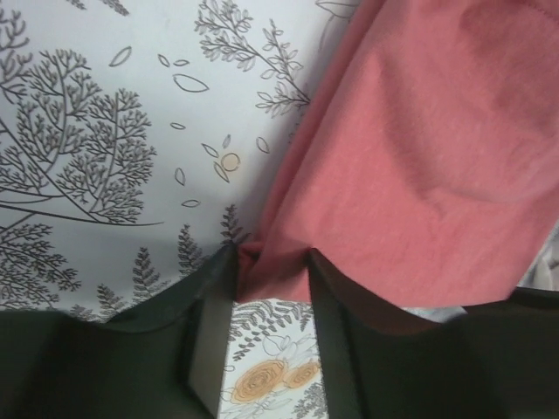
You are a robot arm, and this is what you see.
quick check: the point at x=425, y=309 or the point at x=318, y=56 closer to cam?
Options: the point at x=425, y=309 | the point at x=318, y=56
the point at x=318, y=56
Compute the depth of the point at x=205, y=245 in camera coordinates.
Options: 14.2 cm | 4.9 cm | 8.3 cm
14.2 cm
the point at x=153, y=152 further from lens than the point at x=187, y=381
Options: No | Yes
Yes
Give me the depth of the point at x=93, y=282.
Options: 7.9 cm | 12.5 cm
12.5 cm
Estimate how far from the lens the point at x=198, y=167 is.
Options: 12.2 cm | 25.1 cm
12.2 cm
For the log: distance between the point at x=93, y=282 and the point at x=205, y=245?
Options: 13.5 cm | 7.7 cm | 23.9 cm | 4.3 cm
4.3 cm
